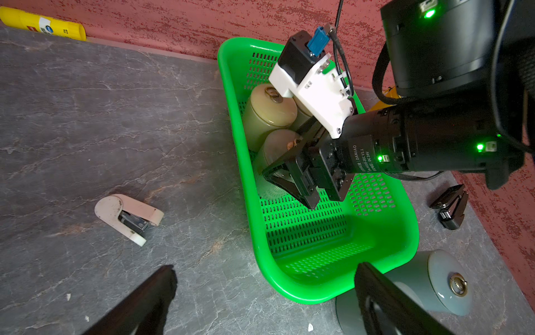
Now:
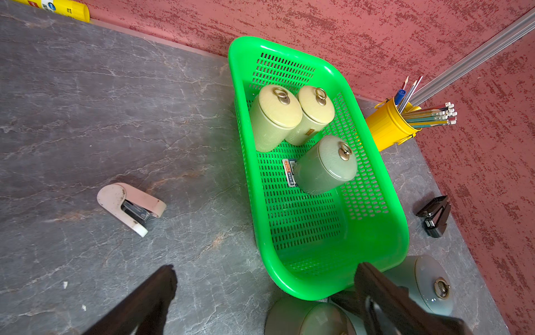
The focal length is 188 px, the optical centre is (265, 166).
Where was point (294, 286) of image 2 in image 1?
[291, 289]
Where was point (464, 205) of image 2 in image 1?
[483, 193]
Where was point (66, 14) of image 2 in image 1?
[63, 35]
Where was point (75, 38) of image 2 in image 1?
[72, 57]
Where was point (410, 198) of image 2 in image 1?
[422, 189]
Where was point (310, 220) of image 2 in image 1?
[314, 219]
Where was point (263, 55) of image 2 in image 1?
[255, 55]
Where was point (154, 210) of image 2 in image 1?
[151, 219]
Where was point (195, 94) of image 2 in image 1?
[190, 100]
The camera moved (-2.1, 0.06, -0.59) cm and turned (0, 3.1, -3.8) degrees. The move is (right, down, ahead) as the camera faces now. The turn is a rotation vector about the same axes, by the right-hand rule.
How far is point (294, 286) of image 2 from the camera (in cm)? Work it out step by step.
Same point in image 1: (291, 289)
Lens distortion: small, but non-square pixels can throw off triangulation
Estimated depth ≈ 19.2 cm
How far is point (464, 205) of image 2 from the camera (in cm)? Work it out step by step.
Same point in image 1: (483, 193)
Lens distortion: small
Without the rotation = (483, 193) rotated by (0, -3.1, 3.8) degrees = (458, 205)
Shift in x = 458 - 464 = -6 px, too small to triangulate
Estimated depth ≈ 60.2 cm
